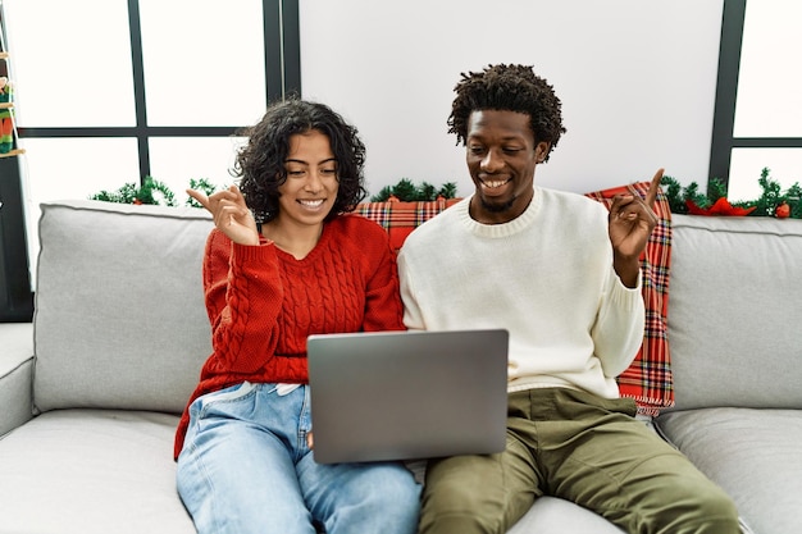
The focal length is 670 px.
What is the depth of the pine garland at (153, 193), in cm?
183.0
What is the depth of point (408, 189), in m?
1.79
